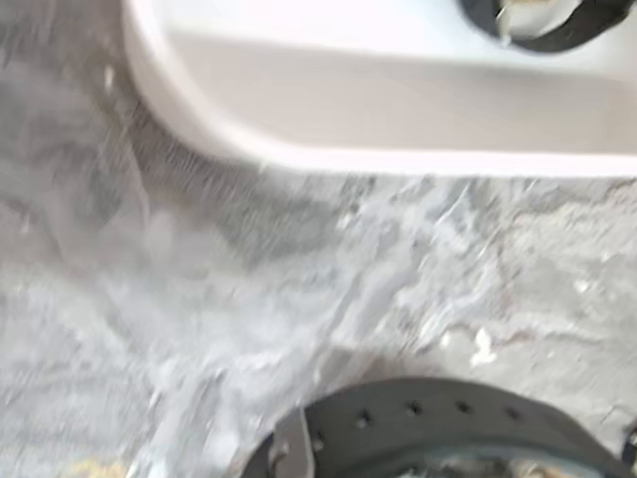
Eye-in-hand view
Input: Find the depth of point (368, 56). Report lengths in inches.
Output: 9.6 inches
Input: Find the depth of point (20, 450). Report lengths in inches.
Output: 7.5 inches
Input: Find the depth of point (345, 371). Report lengths in inches.
Output: 9.5 inches
